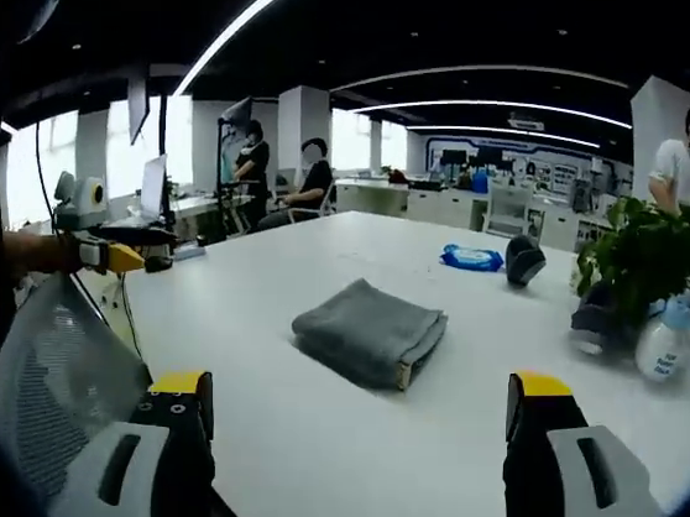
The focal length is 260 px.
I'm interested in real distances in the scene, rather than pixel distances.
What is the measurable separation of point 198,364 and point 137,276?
0.521 m

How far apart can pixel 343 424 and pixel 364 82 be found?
5095 mm

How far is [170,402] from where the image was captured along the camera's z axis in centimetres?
7.1

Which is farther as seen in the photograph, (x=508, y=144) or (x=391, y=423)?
(x=508, y=144)

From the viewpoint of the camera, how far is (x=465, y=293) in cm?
52.1

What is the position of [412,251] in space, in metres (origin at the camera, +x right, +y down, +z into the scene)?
(0.210, -0.022, 0.797)

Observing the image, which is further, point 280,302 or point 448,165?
point 448,165

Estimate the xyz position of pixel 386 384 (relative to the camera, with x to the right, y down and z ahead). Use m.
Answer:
(0.051, 0.158, 0.298)

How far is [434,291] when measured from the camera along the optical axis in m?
0.541

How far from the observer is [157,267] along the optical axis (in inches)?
25.36

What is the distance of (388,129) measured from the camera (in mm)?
6053

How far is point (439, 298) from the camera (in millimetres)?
506

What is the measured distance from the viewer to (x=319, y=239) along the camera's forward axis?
0.935 meters

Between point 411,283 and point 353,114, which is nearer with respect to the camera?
point 411,283

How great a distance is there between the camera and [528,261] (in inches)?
19.23

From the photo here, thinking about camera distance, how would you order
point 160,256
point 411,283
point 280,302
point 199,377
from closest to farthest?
point 199,377 → point 280,302 → point 411,283 → point 160,256

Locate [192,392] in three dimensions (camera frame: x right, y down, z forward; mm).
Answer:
(-62, 54, 82)

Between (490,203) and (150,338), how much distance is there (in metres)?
2.992

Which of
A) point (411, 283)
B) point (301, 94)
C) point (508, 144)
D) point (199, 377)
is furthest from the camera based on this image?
point (508, 144)

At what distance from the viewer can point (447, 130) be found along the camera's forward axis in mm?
5915

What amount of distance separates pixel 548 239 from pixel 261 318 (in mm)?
2756

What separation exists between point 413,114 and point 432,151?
3.663 feet

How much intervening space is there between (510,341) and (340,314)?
0.934 feet
